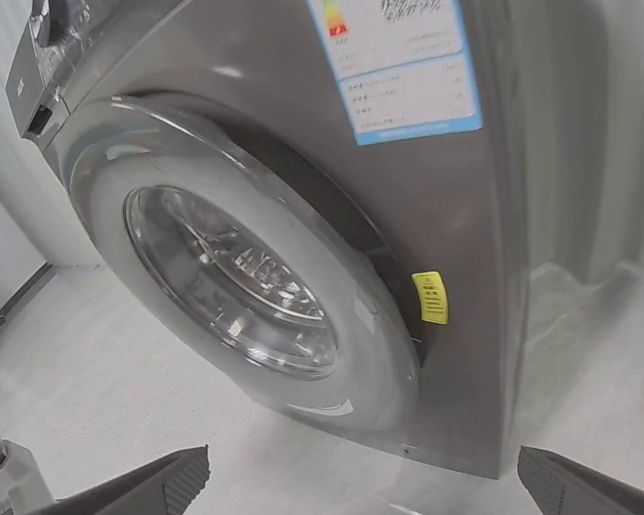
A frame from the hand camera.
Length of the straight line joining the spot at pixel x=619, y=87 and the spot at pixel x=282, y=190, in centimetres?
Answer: Roughly 63 cm.
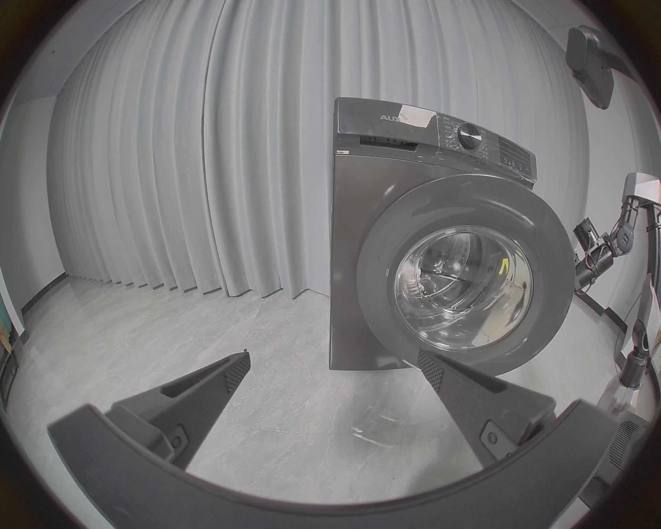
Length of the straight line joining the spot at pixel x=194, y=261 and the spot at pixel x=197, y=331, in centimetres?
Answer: Roughly 42 cm.
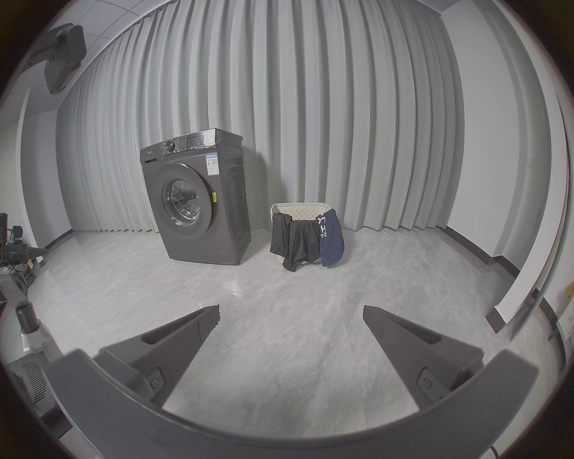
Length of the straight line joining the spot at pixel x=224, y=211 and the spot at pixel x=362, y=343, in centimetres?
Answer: Roughly 93 cm.
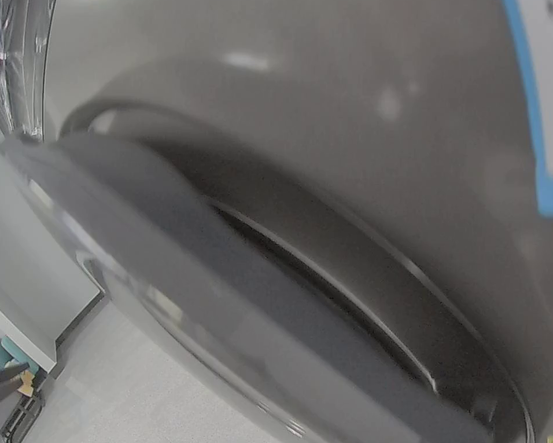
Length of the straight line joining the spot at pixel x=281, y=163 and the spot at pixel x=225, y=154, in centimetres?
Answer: Roughly 2 cm.
